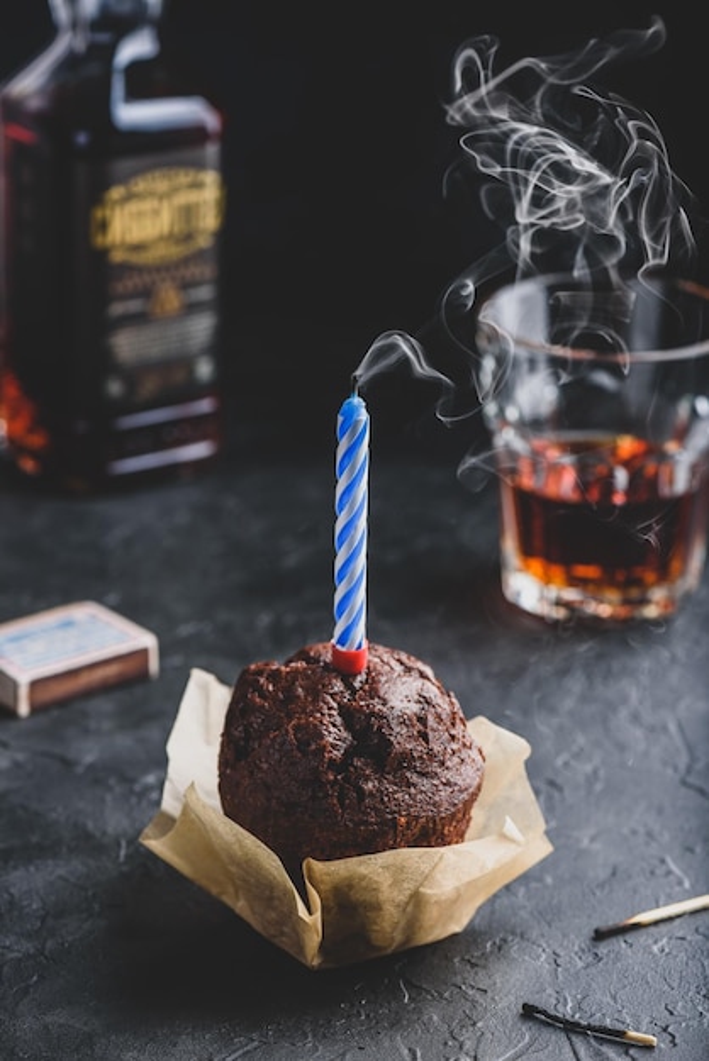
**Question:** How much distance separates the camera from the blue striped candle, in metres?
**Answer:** Roughly 0.608 meters from the viewpoint.

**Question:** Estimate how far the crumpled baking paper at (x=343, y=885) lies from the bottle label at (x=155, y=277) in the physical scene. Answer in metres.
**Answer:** Estimated: 0.334 meters.

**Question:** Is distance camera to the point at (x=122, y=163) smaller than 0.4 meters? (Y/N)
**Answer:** N.

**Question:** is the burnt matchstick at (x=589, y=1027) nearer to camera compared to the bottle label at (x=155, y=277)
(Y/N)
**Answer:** Y.

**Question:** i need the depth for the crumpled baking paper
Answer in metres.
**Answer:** Around 0.593 meters.

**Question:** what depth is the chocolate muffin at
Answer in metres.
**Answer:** It's roughly 0.605 meters from the lens.

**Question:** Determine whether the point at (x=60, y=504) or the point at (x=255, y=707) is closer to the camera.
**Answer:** The point at (x=255, y=707) is in front.

